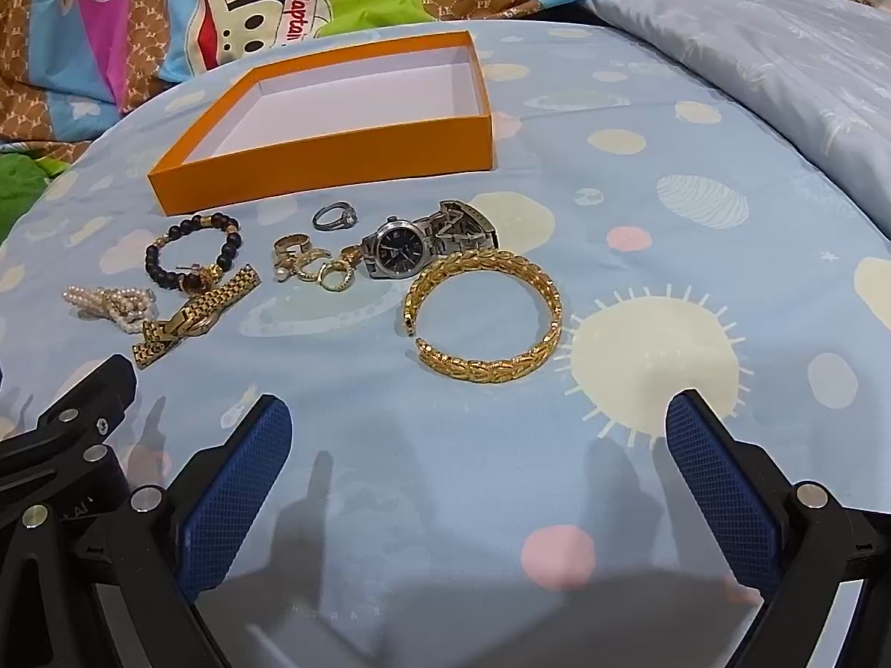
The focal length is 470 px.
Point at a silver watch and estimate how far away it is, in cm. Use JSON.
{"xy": [400, 249], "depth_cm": 18.9}
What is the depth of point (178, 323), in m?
0.168
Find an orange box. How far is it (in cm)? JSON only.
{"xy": [387, 110], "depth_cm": 32.2}
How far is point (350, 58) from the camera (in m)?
0.379
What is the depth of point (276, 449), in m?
0.099
